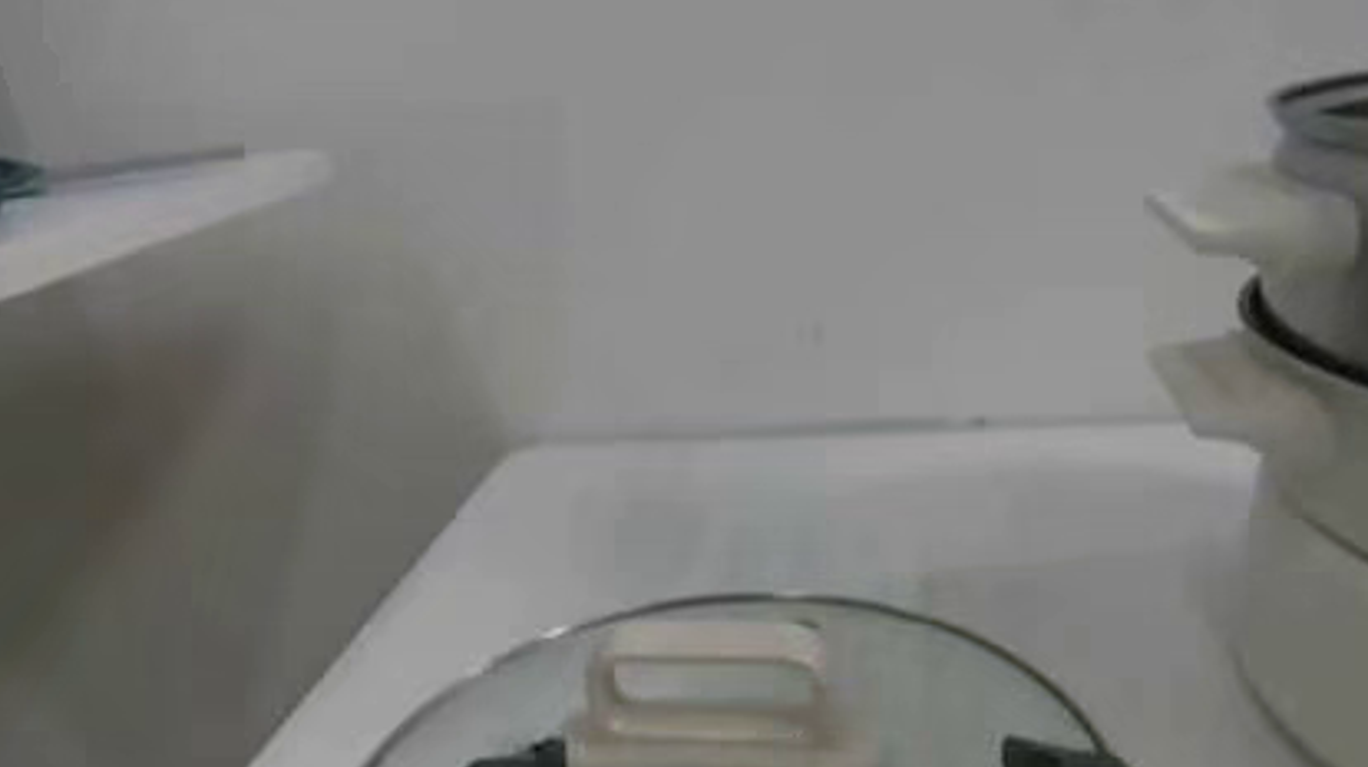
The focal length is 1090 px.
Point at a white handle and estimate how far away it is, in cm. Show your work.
Location: (1254, 216)
Endpoints: (1184, 192), (1356, 252)
Size in pixels = sqrt((1356 - 1184)**2 + (252 - 192)**2) = 182 px
True size ~ 5.8 cm
Distance from the camera = focal length * true size / size in pixels = 1090 * 5.8 / 182 = 34.7 cm
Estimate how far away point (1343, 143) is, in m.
0.312
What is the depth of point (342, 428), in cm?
76.3
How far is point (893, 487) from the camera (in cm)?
63.0
